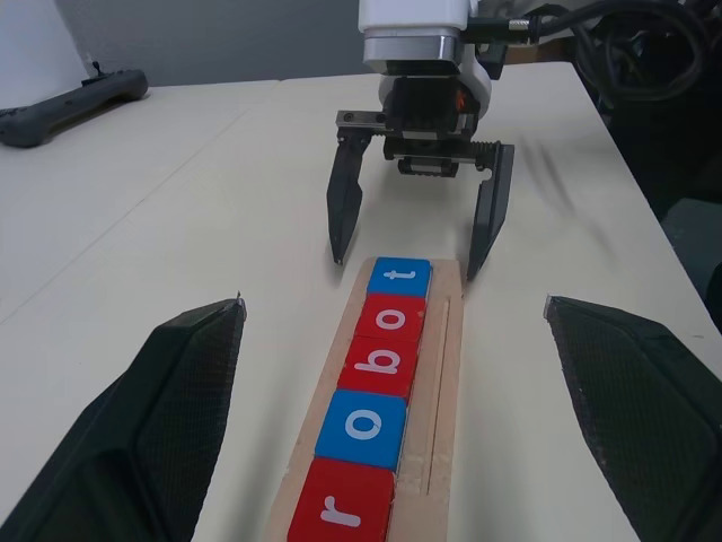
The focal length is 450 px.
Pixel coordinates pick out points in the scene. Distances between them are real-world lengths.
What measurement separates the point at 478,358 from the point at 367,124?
0.15 m

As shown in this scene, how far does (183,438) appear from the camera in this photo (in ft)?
0.23

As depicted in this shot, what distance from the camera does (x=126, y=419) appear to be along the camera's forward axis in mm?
60

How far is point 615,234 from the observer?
28.8 centimetres

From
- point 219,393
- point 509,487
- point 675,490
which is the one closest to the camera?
point 675,490

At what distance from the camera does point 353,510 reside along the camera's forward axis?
148 millimetres

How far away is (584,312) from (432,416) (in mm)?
109

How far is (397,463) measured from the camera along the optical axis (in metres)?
0.16

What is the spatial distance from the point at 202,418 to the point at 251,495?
11.8 cm

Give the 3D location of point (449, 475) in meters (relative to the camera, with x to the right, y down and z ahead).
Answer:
(0.032, 0.074, 0.162)

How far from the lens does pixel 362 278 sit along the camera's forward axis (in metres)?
0.27

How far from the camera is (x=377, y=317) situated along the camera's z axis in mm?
230

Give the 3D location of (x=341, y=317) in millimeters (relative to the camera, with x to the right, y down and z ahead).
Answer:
(-11, 25, 252)

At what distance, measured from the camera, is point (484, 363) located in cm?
21.5

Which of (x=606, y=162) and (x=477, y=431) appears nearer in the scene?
(x=477, y=431)

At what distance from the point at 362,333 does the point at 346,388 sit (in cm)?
3.5

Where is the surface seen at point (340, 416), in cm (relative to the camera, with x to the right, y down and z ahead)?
(-0.8, 5.8, 18.1)

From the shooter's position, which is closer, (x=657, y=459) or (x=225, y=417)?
(x=657, y=459)

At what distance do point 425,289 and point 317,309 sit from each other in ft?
0.21

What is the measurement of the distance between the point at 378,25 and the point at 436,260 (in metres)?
0.14

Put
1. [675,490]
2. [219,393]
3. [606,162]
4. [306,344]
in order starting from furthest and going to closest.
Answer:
1. [606,162]
2. [306,344]
3. [219,393]
4. [675,490]

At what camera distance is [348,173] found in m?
0.28

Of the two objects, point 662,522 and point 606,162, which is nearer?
point 662,522
